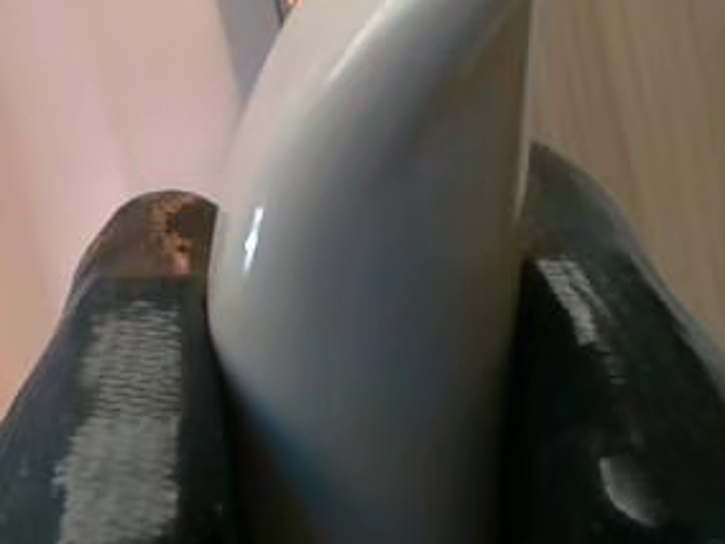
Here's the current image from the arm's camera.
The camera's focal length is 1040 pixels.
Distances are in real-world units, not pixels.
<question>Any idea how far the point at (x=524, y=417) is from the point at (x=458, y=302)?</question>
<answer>It comes to 0.4 inches.</answer>
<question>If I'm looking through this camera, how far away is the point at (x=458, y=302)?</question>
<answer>The point at (x=458, y=302) sits about 2.5 inches away.</answer>
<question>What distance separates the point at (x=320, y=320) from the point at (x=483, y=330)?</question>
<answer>My estimate is 0.4 inches.</answer>
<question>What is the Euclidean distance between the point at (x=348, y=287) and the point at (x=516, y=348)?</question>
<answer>approx 0.5 inches</answer>
